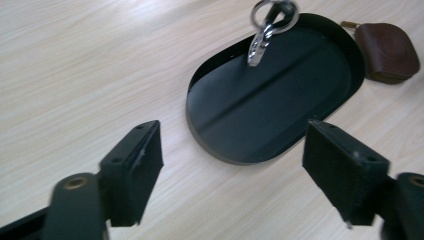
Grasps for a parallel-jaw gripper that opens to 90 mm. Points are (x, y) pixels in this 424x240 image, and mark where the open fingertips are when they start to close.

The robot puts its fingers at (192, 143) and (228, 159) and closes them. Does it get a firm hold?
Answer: No

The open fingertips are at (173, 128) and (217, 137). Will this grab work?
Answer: Yes

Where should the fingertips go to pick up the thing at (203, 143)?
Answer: [[238, 174], [242, 153]]

